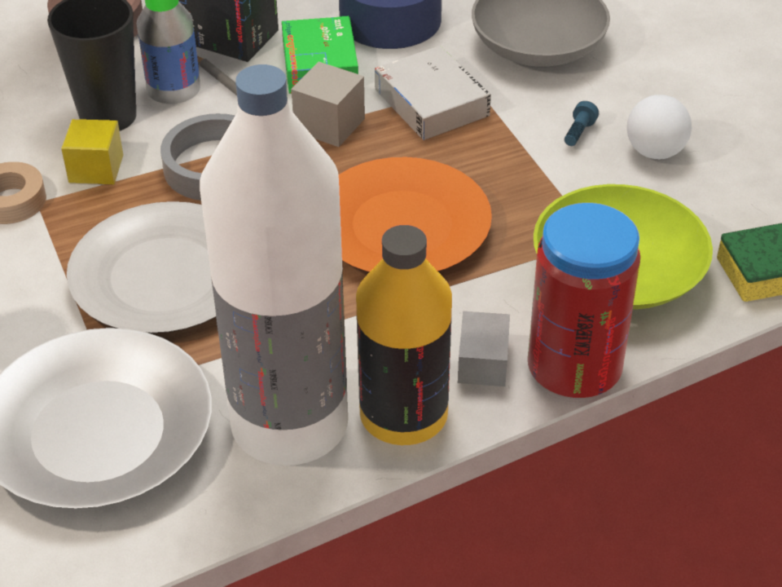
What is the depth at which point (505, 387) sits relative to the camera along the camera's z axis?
109.3 cm

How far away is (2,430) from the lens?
1.046 m

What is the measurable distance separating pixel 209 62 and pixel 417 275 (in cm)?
50.6

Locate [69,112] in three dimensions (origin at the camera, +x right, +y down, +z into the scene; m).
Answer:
(-0.300, -0.169, 1.339)

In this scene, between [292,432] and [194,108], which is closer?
[292,432]

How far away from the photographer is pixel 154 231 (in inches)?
47.58

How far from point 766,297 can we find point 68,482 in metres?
0.566

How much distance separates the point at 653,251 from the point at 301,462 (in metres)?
0.358

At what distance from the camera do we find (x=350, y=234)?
120.6 centimetres

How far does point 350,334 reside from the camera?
113.3 cm

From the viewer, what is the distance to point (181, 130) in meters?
1.280

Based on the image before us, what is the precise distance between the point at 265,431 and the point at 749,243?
431 millimetres

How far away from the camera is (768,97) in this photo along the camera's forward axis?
135.0cm

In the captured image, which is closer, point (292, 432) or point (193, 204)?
point (292, 432)

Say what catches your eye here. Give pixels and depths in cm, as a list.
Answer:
- ball (659, 126): 124.5 cm
- jar (583, 299): 100.4 cm

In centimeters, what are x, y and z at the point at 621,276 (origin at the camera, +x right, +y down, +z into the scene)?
(16.1, -1.2, 100.1)

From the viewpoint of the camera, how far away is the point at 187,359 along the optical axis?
1.083m
